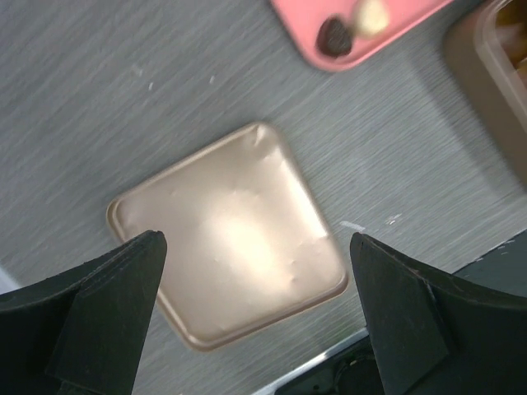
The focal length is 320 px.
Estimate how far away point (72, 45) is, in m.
0.28
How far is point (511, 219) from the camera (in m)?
0.30
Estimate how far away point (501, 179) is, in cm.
29.5
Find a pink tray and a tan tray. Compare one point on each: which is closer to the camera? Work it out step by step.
Pink tray: at (302, 16), depth ≈ 26.7 cm
Tan tray: at (255, 258), depth ≈ 32.1 cm
Compare the depths: 26.7 < 32.1
Closer to the camera: pink tray
